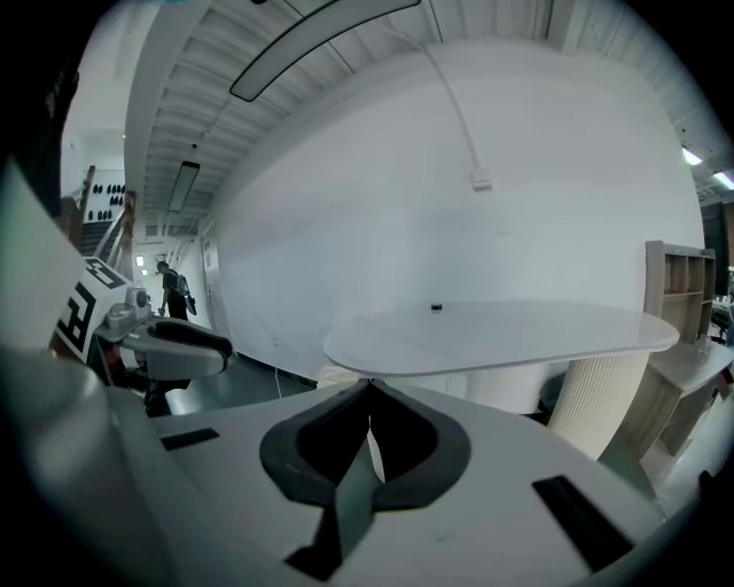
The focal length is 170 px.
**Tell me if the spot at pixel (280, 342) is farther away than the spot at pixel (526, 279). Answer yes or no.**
Yes.

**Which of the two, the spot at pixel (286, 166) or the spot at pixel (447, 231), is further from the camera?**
From the camera's viewpoint, the farther of the spot at pixel (286, 166) and the spot at pixel (447, 231) is the spot at pixel (286, 166).

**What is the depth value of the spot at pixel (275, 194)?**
The spot at pixel (275, 194) is at a depth of 48.7 inches.

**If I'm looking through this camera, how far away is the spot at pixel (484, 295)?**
The spot at pixel (484, 295) appears at a camera distance of 28.5 inches.

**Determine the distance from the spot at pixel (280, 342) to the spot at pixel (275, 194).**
The estimated distance from the spot at pixel (275, 194) to the spot at pixel (280, 342) is 51.4 inches.

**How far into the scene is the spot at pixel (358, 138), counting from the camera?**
The distance between the lens and the spot at pixel (358, 138) is 34.1 inches.

